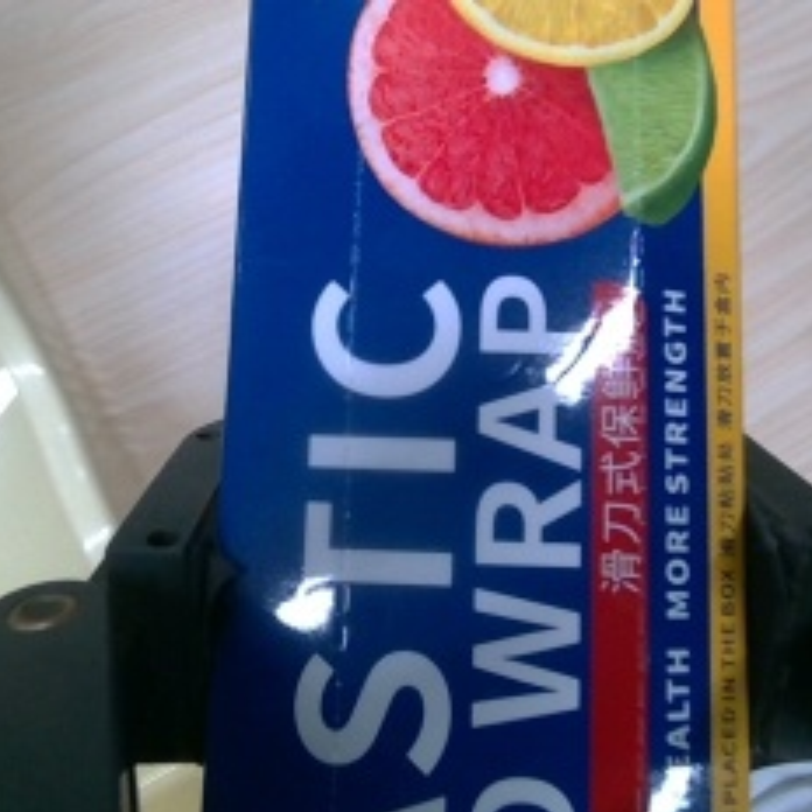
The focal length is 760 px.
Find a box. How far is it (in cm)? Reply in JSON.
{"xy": [467, 435], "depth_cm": 7.8}
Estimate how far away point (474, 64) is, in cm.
8.3
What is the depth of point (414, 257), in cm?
8.0
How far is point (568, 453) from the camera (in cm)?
7.8
